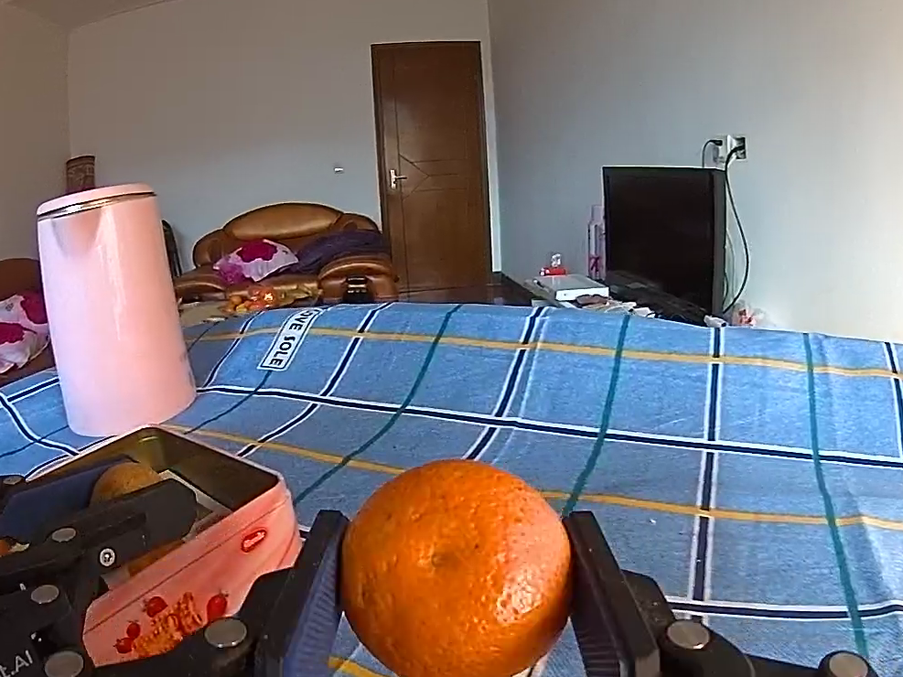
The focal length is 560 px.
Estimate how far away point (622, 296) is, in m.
2.052
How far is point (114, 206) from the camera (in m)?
0.392
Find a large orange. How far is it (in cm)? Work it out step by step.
Pixel: (456, 560)
Edge pixels: (341, 574), (570, 574)
Size in the image = 570 - 341 = 229 px
Real size ≈ 4.1 cm
Distance = focal length * real size / size in the image = 560 * 4.1 / 229 = 10.0 cm
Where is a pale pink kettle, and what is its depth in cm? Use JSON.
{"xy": [122, 358], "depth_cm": 42.6}
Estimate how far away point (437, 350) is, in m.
0.471
